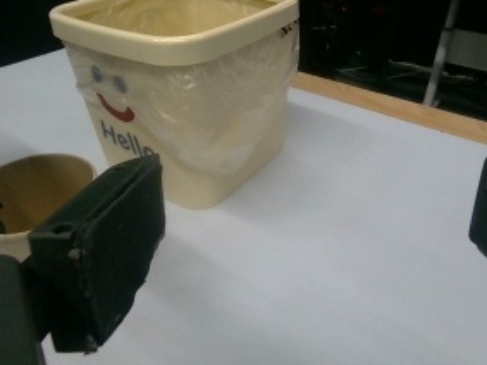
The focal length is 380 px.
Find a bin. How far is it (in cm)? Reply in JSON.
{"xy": [179, 42], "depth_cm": 22.9}
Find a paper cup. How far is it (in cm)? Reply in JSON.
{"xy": [38, 181], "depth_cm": 24.5}
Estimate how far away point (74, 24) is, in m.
0.265
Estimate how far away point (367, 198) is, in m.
0.336
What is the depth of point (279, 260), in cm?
27.8
